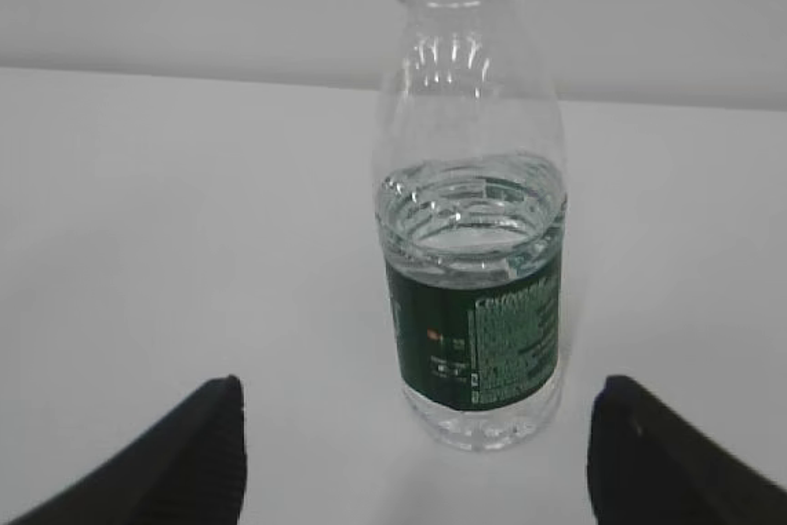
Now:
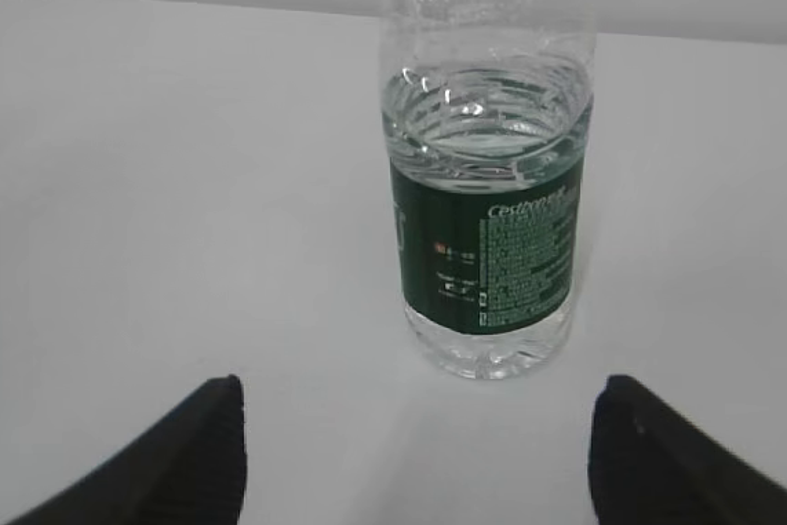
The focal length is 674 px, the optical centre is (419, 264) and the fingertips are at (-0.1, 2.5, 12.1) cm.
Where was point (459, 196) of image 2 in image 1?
[448, 291]
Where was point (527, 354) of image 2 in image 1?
[519, 426]
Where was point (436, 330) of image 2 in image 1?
[431, 406]
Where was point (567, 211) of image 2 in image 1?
[548, 297]
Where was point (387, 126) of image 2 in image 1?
[380, 225]
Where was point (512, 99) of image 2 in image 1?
[494, 199]
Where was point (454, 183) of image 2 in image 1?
[442, 280]
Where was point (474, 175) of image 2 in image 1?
[461, 271]
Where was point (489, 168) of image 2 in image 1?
[475, 264]
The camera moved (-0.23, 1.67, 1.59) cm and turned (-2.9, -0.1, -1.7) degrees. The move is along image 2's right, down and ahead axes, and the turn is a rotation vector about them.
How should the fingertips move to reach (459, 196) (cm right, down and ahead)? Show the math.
Match in image 1: (448, 291)
Lens distortion: small
Corrected for the turn = (448, 291) rotated by (2.9, 0.1, 1.7) degrees = (449, 258)
Parallax in y = 258 - 196 = 62 px
Pixels from centre = 258 - 264 = -6 px
Depth = (focal length × move down - pixels from centre × move ahead) / parallax = (674 × 1.67 - (-6) × 1.59) / 62 = (1125.58 - (-9.54)) / 62 = 1135.12 / 62 = 18.3 cm
Right of the camera = (x - centre x) × depth / focal length = (459 - 419) × 18.3 / 674 = 1.1 cm
Down from the camera = (y - centre y) × depth / focal length = (196 - 264) × 18.3 / 674 = -1.8 cm
Offset = (right, down, depth) - fingertips = (1.1, -1.8, 18.3) - (-0.1, 2.5, 12.1) = (1.2, -4.3, 6.2) cm
Between the fingers? no
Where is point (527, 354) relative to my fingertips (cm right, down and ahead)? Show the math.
Match in image 1: (519, 426)
Lens distortion: small
Corrected for the turn = (519, 426) rotated by (2.9, 0.1, 1.7) degrees = (515, 393)
Parallax in y = 393 - 354 = 39 px
Pixels from centre = 393 - 264 = 129 px
Depth = (focal length × move down - pixels from centre × move ahead) / parallax = (674 × 1.67 - 129 × 1.59) / 39 = (1125.58 - 205.11) / 39 = 920.47 / 39 = 23.6 cm
Right of the camera = (x - centre x) × depth / focal length = (527 - 419) × 23.6 / 674 = 3.8 cm
Down from the camera = (y - centre y) × depth / focal length = (354 - 264) × 23.6 / 674 = 3.2 cm
Offset = (right, down, depth) - fingertips = (3.8, 3.2, 23.6) - (-0.1, 2.5, 12.1) = (3.9, 0.7, 11.5) cm
Between the fingers? no
